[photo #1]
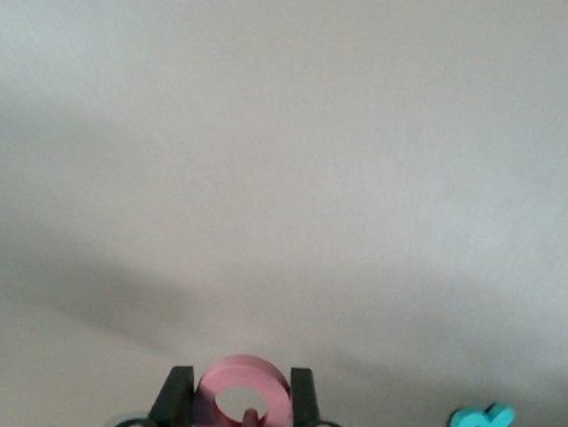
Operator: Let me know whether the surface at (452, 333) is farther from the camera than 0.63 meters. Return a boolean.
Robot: false
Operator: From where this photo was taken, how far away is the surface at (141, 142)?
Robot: 0.231 meters
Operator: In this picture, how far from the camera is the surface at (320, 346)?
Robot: 0.253 meters
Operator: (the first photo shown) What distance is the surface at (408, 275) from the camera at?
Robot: 0.255 meters
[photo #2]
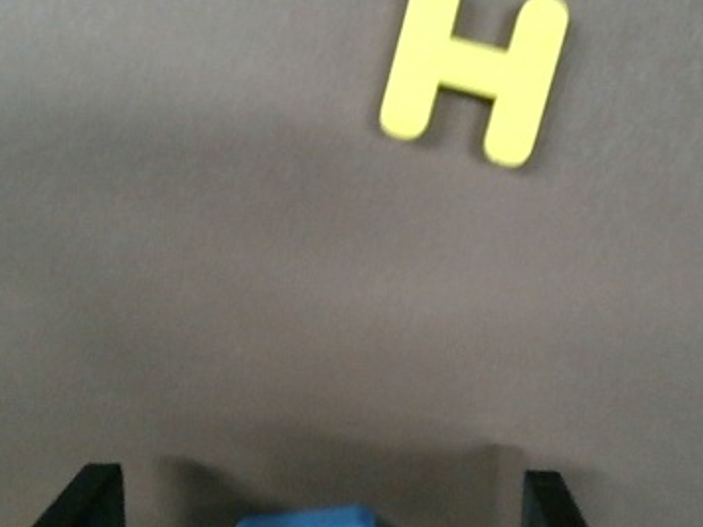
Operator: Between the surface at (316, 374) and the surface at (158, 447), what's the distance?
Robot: 0.038 meters
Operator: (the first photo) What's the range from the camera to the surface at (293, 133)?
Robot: 0.240 meters
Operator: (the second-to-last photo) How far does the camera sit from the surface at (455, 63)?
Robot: 0.247 meters
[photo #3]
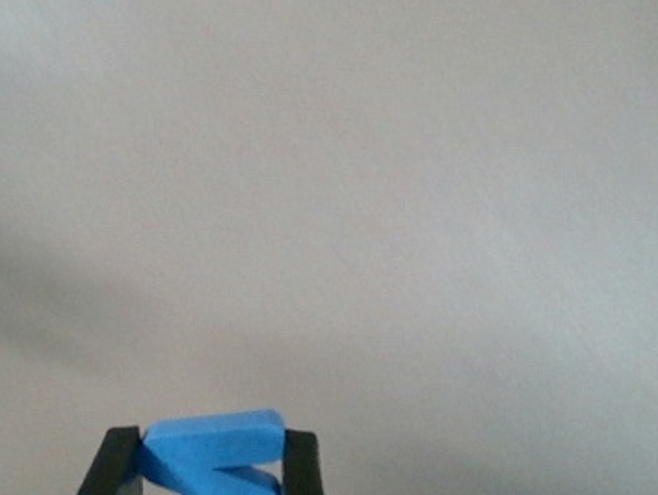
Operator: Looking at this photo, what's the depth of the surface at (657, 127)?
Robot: 0.311 meters
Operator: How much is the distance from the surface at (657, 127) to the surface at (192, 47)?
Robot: 0.194 meters
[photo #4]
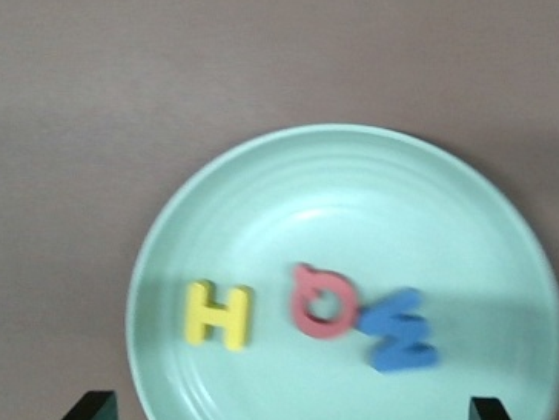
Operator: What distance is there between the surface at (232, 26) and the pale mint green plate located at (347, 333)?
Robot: 0.160 meters
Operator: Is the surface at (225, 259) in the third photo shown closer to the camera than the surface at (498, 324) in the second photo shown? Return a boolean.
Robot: false
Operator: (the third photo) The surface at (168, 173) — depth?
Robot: 0.281 meters
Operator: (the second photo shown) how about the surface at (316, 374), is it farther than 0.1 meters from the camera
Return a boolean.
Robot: true
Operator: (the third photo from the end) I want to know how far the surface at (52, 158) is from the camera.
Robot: 0.155 meters
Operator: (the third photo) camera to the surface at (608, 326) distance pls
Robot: 0.316 meters
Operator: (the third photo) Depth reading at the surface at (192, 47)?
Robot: 0.278 meters
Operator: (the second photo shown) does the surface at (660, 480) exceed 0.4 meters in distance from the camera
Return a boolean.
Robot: false
